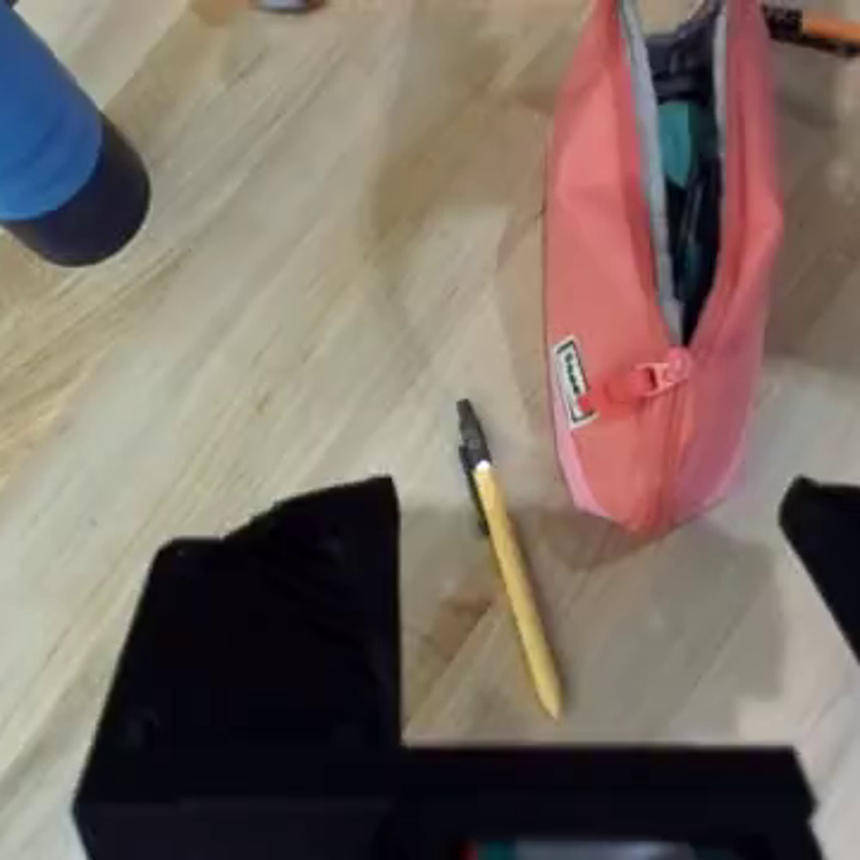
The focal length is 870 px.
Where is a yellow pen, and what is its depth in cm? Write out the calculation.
Location: (517, 593)
Edges: (457, 401), (557, 718)
Size in pixels = √((557 − 457)² + (718 − 401)²) = 332 px
Real size ≈ 14.8 cm
Depth = focal length × real size ÷ size in pixels = 870 × 14.8 ÷ 332 = 38.8 cm
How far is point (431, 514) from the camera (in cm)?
40.7
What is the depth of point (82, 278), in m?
0.450
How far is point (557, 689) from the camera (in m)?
0.381
